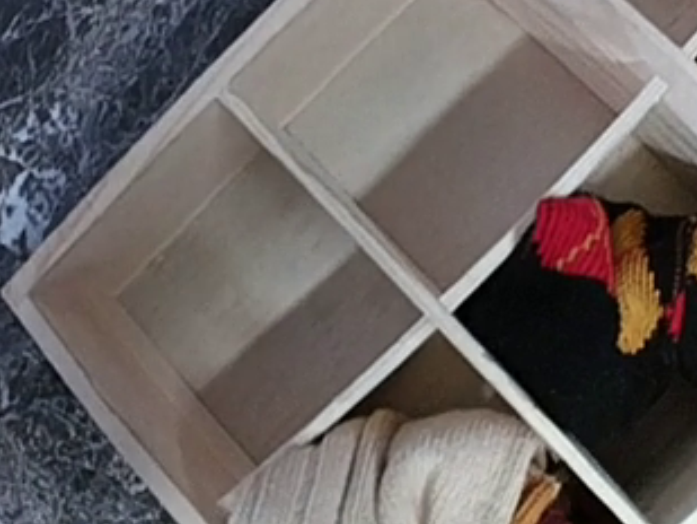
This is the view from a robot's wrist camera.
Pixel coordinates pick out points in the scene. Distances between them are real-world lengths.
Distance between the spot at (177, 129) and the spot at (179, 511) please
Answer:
0.09 m.
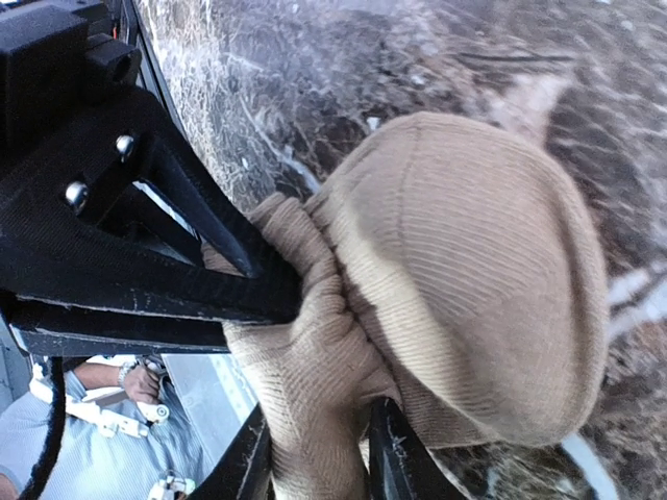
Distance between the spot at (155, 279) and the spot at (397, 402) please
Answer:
0.06 m.
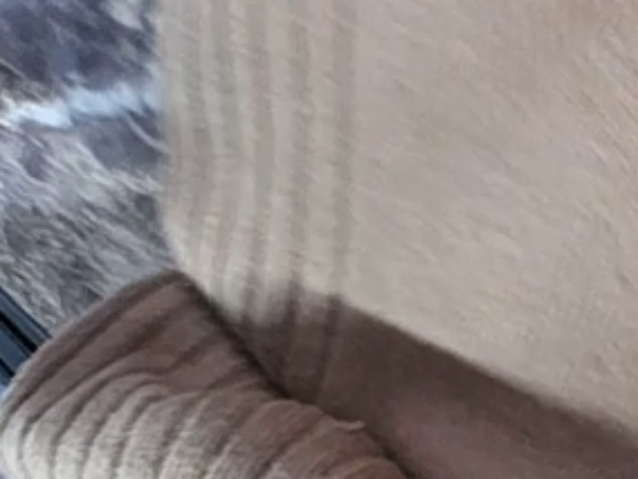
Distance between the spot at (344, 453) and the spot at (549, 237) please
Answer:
0.03 m.
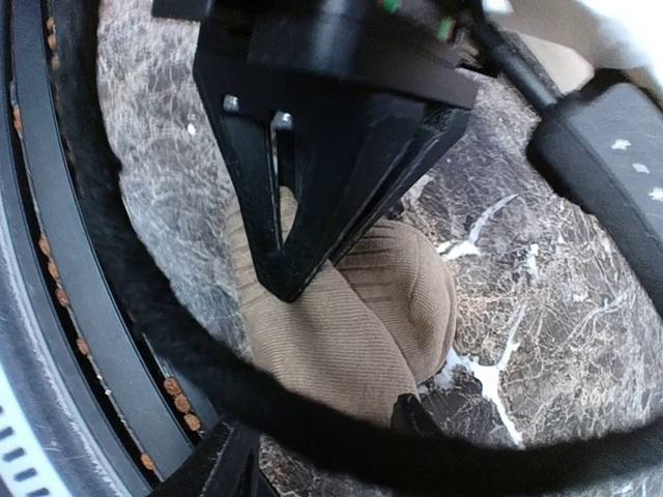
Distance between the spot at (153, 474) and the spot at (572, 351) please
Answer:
0.23 m.
